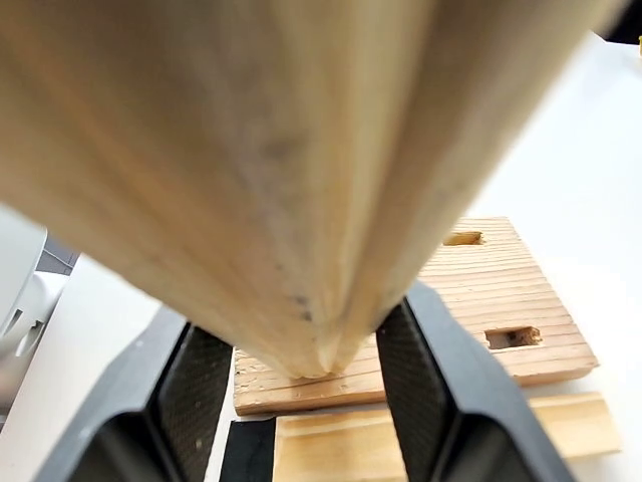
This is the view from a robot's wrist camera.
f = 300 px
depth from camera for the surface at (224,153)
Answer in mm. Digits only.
40

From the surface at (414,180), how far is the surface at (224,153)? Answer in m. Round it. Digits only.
0.03

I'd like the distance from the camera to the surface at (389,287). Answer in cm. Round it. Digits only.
7

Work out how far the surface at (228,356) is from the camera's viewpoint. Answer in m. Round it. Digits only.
0.09

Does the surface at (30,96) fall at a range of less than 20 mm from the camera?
no

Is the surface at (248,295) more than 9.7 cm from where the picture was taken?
no

